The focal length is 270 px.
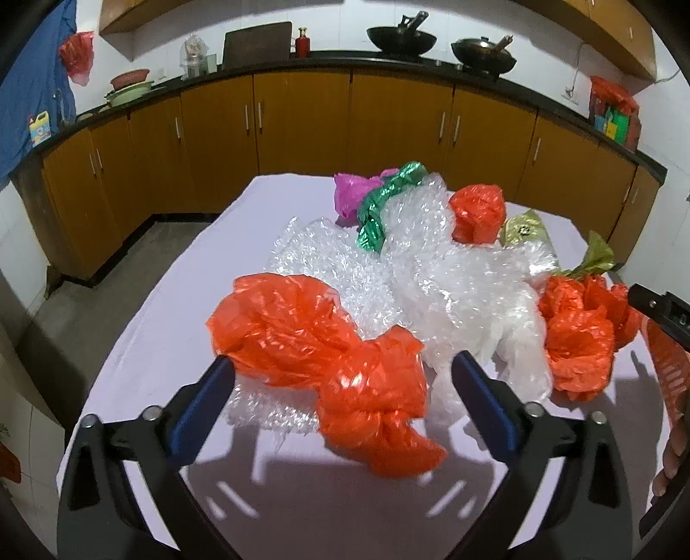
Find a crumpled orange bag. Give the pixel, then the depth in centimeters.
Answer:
(324, 344), 10.5 centimeters

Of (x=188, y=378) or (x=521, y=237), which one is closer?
(x=188, y=378)

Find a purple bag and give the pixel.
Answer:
[349,191]

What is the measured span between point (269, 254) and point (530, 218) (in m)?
0.311

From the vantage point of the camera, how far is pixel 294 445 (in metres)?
0.125

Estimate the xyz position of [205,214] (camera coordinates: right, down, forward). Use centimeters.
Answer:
(-74.2, -35.4, 124.5)

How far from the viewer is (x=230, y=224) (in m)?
0.290

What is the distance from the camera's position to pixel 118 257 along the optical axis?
1044mm

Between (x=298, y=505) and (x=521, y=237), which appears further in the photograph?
(x=521, y=237)

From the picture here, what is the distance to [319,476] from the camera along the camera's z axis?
11.3 cm

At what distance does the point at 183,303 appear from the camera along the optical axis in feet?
0.637

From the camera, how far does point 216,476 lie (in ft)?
0.341

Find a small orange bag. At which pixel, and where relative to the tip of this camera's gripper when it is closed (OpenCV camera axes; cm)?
[476,213], offset (12.1, -9.6, 8.4)

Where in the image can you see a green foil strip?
(383, 202)

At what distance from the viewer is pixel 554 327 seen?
0.501 ft

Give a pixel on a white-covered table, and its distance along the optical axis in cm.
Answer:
(172, 344), 16.2 cm

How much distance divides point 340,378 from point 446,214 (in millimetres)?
139

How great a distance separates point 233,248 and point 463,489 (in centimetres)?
28.1

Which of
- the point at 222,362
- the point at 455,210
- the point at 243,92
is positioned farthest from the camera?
the point at 243,92

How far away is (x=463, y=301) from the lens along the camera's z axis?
0.460 feet

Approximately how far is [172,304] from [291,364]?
15.4 cm

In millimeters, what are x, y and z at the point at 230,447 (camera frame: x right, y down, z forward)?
(-65, 95, 118)
